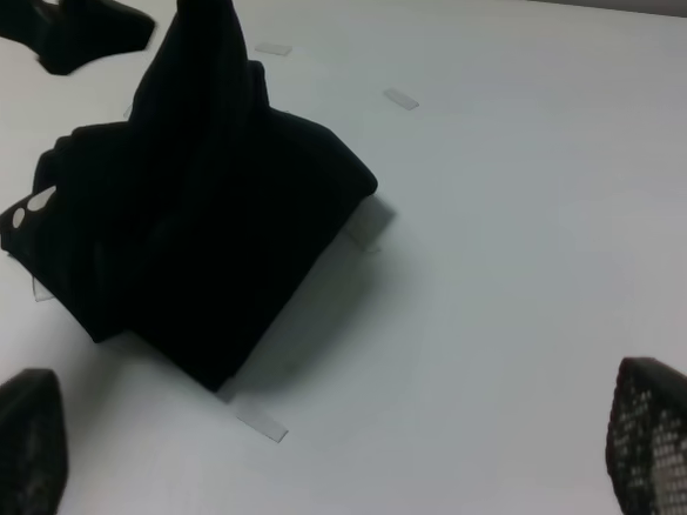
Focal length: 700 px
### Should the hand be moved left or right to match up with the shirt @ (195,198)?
In the photo, the shirt @ (195,198) is found to the left of the gripper.

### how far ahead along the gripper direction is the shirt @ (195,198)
The along-axis distance from the fingertips to the shirt @ (195,198) works out to 0.333 m.

